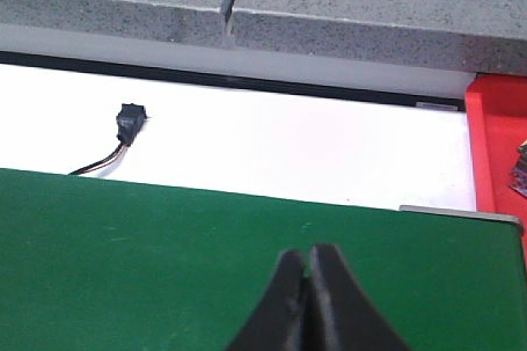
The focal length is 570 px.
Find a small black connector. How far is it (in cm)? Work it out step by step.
Pixel: (130, 121)
Edges: (119, 140), (137, 106)
Size in the image = sqrt((137 - 119)**2 + (140 - 106)**2) = 38 px
Real size ~ 3.4 cm
Depth = focal length * real size / size in the image = 570 * 3.4 / 38 = 51.0 cm
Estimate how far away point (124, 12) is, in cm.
47.9
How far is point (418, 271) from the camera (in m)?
0.33
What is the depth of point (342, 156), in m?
0.48
